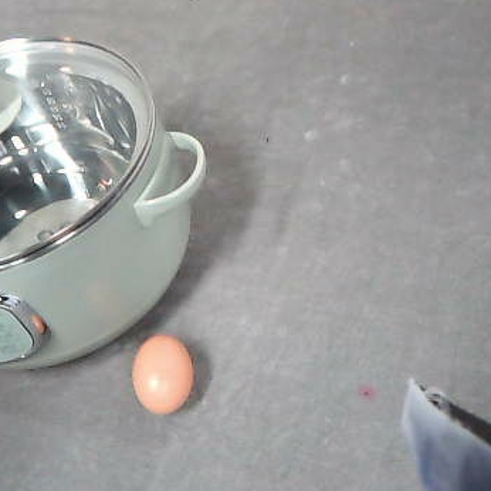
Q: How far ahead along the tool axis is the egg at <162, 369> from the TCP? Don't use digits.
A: Twenty-seven centimetres
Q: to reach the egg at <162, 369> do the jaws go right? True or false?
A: False
